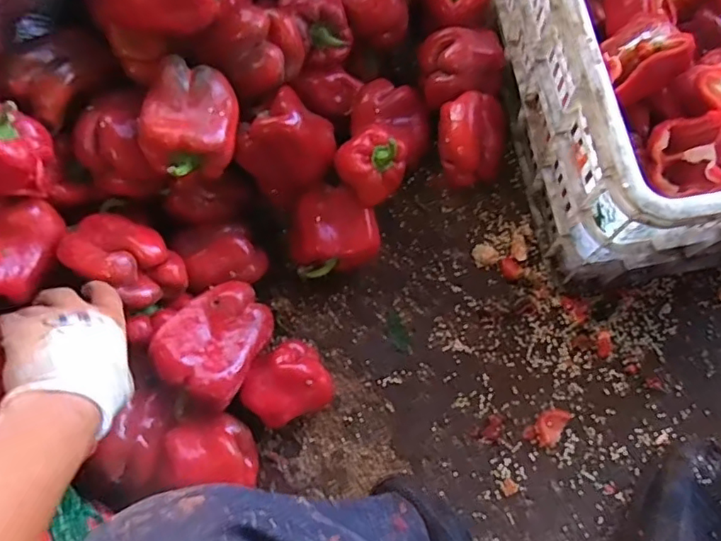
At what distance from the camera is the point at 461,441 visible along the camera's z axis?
0.62 metres

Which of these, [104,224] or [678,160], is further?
[104,224]

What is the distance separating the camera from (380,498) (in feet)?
1.58

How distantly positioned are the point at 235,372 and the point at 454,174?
0.33 metres

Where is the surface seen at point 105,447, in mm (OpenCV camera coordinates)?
(-239, 169, 561)

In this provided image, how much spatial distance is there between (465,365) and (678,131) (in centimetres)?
33.7

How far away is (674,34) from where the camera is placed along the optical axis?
1.694 feet

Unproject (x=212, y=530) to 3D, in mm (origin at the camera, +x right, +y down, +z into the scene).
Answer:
(-57, 102, 228)

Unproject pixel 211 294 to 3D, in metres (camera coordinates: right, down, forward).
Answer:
(-0.152, 0.025, 0.602)

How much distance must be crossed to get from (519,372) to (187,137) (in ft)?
1.42

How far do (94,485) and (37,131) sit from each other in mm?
343

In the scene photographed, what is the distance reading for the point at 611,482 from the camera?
59.2 cm

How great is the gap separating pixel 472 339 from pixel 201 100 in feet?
1.28

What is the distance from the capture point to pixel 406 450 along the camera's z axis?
2.059ft

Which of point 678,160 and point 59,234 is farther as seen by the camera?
point 59,234

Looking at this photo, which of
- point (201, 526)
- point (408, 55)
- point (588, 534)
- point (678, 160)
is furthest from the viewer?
point (408, 55)

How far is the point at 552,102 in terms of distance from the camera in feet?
1.73

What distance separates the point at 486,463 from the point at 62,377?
0.42 m

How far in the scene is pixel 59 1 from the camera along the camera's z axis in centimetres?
68.0

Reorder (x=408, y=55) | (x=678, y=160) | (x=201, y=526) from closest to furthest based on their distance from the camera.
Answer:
1. (x=201, y=526)
2. (x=678, y=160)
3. (x=408, y=55)

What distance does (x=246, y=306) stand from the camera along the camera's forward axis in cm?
60.8

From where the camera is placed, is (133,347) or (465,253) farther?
(465,253)

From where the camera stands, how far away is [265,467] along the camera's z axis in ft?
2.10
